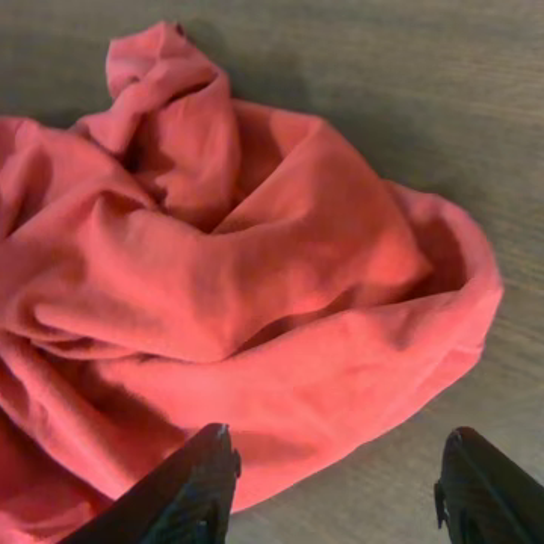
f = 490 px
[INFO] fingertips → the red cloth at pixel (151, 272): 139 mm
